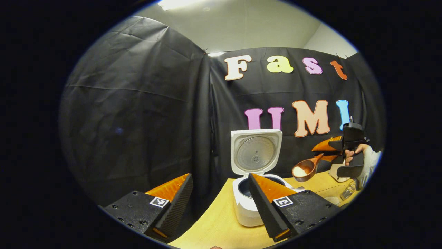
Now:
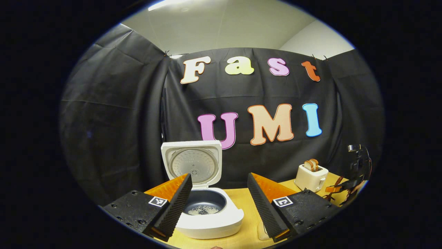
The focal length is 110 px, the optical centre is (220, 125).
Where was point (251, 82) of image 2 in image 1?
[292, 80]
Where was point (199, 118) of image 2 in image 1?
[246, 112]
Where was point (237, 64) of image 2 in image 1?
[277, 62]
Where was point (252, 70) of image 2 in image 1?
[291, 68]
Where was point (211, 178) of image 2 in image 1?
[268, 165]
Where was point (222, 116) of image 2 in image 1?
[269, 110]
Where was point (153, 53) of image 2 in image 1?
[195, 50]
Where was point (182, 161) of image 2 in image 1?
[247, 148]
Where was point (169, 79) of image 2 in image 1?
[213, 75]
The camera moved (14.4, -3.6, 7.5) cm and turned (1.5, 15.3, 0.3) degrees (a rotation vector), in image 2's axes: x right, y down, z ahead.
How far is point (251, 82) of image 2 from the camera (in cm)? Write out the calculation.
In image 1: (292, 80)
Lens distortion: too large to triangulate
Depth by eye ≈ 72.5 cm
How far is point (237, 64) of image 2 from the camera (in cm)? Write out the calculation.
In image 1: (277, 62)
Lens distortion: too large to triangulate
Depth by eye ≈ 75.2 cm
